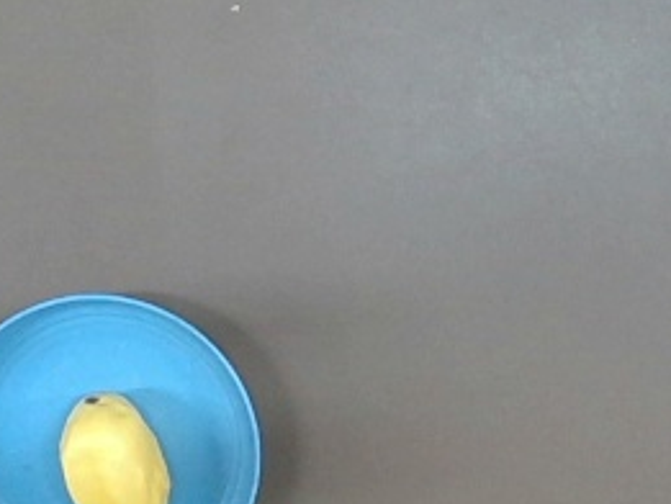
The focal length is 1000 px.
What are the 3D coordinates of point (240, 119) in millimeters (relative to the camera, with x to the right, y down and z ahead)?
(-57, -80, 610)

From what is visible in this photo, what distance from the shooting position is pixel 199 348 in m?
0.612

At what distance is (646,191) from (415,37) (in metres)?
0.169

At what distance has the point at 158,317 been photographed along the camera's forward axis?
0.613 meters

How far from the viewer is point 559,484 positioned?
24.38 inches

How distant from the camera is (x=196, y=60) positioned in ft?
1.997

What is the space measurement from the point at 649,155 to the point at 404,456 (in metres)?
0.239

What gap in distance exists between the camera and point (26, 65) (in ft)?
2.011

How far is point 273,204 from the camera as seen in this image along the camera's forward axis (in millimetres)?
613

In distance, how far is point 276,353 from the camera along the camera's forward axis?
2.036 feet

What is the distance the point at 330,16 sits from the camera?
603 millimetres

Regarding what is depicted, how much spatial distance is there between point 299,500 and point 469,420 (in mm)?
119

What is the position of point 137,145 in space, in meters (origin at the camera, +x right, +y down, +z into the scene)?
(-0.120, -0.064, 0.614)

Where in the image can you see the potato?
(119, 469)

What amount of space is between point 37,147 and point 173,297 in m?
0.123
